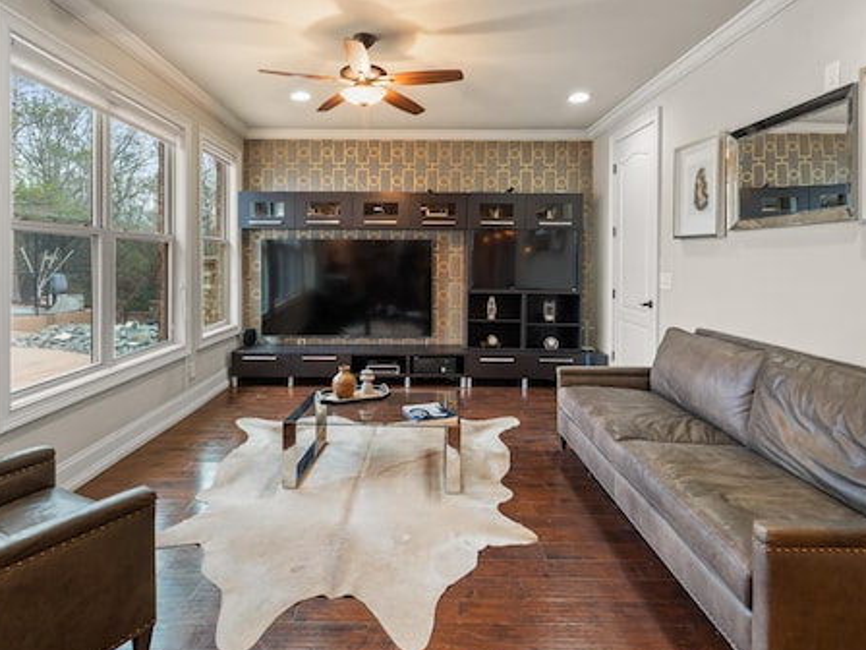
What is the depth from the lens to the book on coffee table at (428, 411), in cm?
306.1
